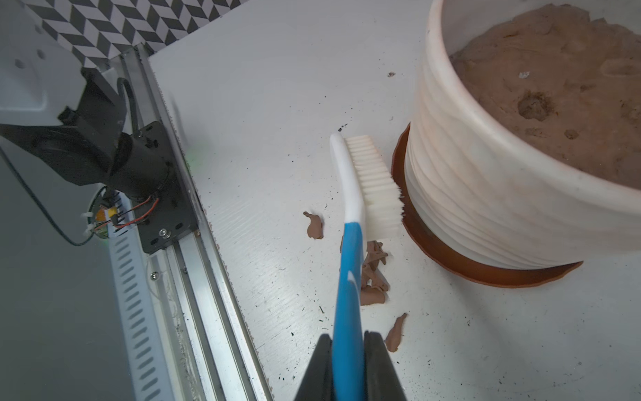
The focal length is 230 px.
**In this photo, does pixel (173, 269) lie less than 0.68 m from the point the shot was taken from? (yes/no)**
yes

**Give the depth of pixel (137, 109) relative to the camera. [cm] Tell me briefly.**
The estimated depth of pixel (137, 109) from the camera is 39.1 cm.

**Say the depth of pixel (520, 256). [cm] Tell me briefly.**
The range from the camera to pixel (520, 256) is 14.8 cm.

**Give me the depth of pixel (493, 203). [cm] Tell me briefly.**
Pixel (493, 203) sits 11.8 cm from the camera.

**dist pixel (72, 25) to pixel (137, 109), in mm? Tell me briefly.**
A string stretched from pixel (72, 25) to pixel (137, 109) would measure 174 mm.

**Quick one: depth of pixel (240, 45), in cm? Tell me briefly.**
The camera is separated from pixel (240, 45) by 41.0 cm.

